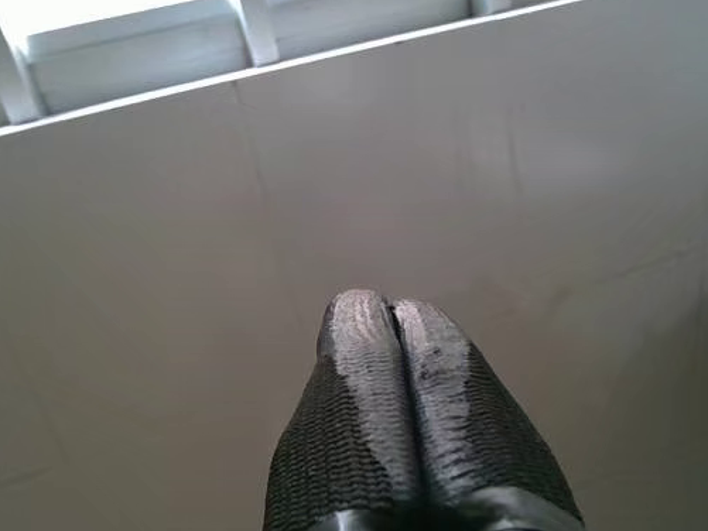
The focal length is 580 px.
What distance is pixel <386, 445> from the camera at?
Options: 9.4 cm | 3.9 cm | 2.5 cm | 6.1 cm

6.1 cm

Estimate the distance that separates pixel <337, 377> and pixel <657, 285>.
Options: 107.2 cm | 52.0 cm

52.0 cm

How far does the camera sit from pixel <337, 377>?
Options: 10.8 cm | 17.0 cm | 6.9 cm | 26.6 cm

6.9 cm

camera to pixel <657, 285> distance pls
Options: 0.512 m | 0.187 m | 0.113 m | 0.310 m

0.512 m

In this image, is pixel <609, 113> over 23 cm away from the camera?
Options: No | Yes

Yes

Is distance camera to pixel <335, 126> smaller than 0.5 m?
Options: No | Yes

Yes

